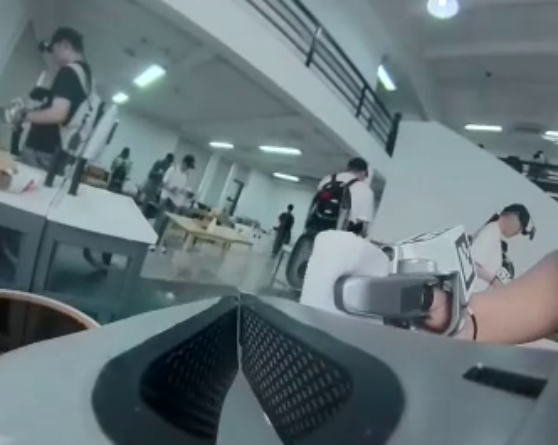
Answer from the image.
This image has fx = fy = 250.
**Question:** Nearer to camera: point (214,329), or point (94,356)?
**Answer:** point (94,356)

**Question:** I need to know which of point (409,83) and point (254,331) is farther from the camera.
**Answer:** point (409,83)

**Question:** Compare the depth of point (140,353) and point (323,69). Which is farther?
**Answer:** point (323,69)

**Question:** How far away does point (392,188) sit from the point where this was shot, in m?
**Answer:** 4.905

